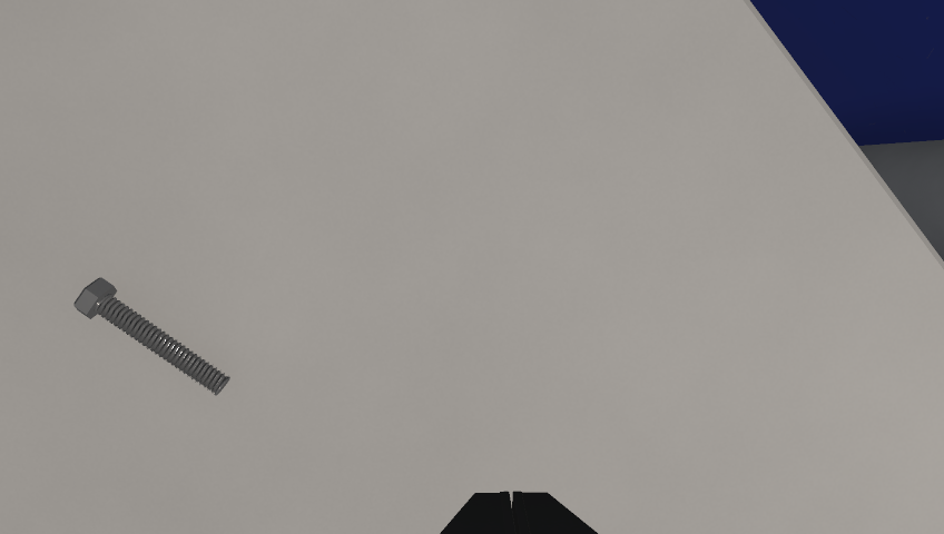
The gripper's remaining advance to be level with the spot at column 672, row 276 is 1.5 cm.
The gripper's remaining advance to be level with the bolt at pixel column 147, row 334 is 0.9 cm.
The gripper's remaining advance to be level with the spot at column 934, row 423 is 1.5 cm.
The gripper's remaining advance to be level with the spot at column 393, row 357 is 1.5 cm.
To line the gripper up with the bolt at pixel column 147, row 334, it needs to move 7.6 cm left.
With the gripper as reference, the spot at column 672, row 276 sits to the right.
